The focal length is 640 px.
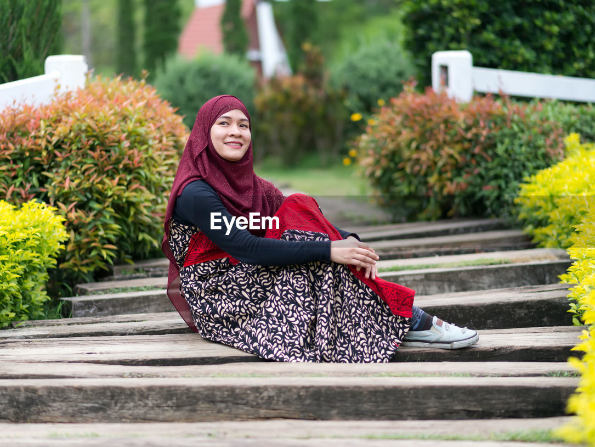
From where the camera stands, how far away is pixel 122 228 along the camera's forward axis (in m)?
3.95

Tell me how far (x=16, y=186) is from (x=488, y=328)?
2.71 metres

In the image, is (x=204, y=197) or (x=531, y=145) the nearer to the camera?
(x=204, y=197)

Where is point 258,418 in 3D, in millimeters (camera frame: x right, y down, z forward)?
(-132, 662, 2171)

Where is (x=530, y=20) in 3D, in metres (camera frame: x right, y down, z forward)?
(2.24, -1.96, 6.14)

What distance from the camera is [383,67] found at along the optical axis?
11011 millimetres

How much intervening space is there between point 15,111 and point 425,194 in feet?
10.4

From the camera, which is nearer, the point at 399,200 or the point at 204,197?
the point at 204,197

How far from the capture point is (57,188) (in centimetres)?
371

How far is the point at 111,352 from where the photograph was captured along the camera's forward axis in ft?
8.39

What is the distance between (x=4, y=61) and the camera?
4989mm

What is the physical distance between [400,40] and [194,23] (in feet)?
52.0

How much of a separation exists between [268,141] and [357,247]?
10067mm

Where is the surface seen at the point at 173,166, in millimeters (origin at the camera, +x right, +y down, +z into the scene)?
(-859, -396, 4407)

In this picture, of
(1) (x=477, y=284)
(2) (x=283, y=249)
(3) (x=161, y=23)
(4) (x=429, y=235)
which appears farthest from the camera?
(3) (x=161, y=23)

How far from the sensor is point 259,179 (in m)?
2.92

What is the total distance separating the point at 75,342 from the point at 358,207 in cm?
435

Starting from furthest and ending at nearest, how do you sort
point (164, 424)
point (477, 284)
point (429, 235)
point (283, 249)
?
point (429, 235), point (477, 284), point (283, 249), point (164, 424)

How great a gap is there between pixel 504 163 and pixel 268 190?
2618mm

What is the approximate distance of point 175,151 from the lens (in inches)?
177

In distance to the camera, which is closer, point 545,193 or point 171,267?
point 171,267

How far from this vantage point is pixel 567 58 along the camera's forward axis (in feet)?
21.2

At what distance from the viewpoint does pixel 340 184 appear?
913cm
